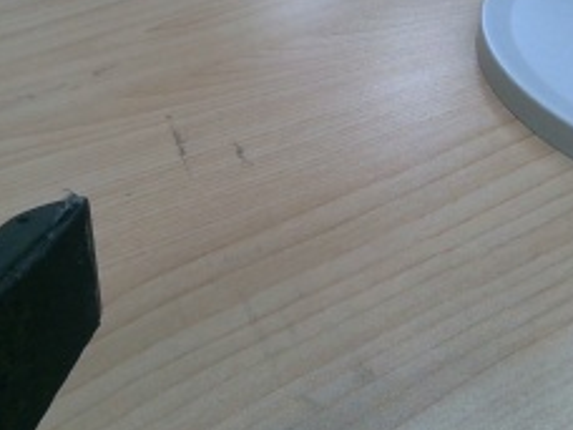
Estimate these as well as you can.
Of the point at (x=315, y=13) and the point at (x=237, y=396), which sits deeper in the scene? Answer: The more distant is the point at (x=315, y=13).
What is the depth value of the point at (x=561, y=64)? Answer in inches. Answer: That's 8.3 inches.
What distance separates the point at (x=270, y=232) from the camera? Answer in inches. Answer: I'd estimate 7.2 inches.
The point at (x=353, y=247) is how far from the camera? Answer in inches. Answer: The point at (x=353, y=247) sits about 6.9 inches away.
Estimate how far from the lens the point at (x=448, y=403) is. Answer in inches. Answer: Its depth is about 5.5 inches.
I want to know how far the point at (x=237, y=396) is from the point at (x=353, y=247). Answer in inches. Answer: About 2.3 inches apart.
